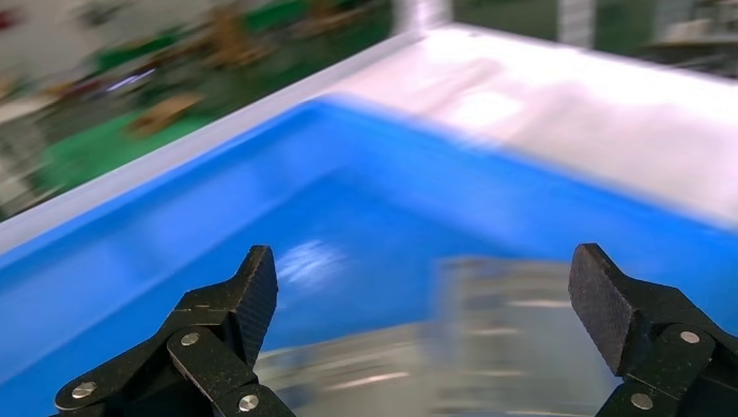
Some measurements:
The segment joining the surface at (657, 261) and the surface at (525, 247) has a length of 3.5 inches.
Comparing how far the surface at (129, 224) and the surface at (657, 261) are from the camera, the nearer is the surface at (657, 261).
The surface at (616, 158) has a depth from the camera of 17.3 inches.
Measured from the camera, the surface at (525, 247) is 13.5 inches away.
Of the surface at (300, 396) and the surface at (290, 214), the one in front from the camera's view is the surface at (300, 396).
